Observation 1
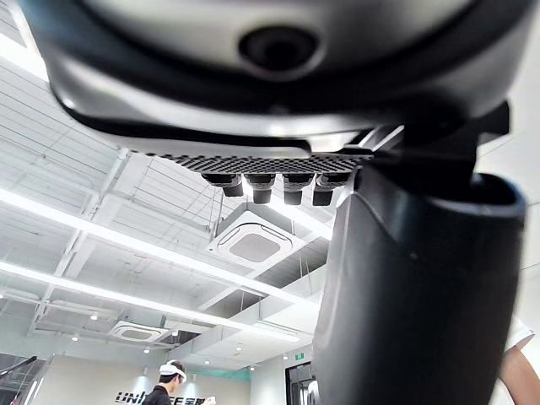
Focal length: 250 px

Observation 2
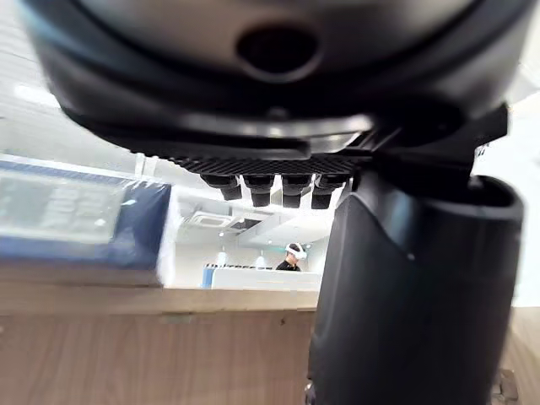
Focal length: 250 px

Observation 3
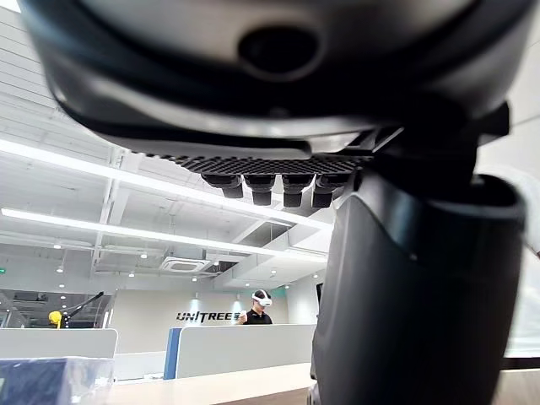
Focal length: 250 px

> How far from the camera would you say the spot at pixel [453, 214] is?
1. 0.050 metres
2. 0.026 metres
1
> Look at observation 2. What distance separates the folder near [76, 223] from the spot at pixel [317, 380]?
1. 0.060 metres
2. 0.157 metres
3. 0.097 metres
2
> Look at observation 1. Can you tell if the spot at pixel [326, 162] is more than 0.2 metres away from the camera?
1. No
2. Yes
1
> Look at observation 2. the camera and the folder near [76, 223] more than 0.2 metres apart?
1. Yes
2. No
2
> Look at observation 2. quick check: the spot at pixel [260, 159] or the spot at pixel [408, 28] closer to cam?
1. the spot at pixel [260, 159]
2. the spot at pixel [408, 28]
2
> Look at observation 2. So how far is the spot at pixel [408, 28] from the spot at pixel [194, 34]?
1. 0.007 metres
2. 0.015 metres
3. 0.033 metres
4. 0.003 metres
3
